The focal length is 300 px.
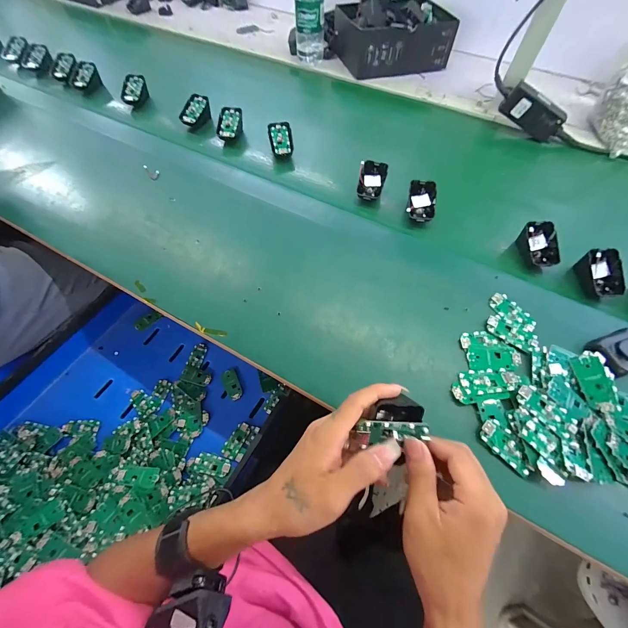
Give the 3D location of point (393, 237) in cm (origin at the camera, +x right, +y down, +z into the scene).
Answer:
(13.8, -13.2, 51.2)

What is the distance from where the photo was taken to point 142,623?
0.258 m

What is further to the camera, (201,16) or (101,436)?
(201,16)

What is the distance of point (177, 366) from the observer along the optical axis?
0.620 metres

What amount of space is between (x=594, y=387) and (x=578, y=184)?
22.34 inches

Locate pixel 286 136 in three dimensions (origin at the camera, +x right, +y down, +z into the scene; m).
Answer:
(-0.054, -0.345, 0.574)

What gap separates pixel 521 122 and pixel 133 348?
0.936m

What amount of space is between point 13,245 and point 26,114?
36.7 cm

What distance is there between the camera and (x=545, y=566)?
815 millimetres

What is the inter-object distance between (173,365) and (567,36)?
1.130m

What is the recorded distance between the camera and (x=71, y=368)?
61.3 centimetres

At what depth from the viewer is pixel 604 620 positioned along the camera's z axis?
0.699m

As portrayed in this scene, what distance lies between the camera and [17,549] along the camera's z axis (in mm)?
442

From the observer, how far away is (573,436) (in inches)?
12.79

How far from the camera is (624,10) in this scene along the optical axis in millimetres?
598

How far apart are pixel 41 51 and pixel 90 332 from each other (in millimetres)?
745

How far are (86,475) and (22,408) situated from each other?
0.637 feet

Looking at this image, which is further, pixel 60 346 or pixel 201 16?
pixel 201 16

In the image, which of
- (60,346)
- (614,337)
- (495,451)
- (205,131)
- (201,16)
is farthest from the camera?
(201,16)

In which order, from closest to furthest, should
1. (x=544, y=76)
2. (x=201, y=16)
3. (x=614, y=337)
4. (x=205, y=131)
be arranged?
1. (x=614, y=337)
2. (x=205, y=131)
3. (x=544, y=76)
4. (x=201, y=16)

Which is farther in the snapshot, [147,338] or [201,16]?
[201,16]

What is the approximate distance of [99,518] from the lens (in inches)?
18.38

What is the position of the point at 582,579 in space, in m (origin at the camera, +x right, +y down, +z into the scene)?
(0.682, 0.674, 0.750)
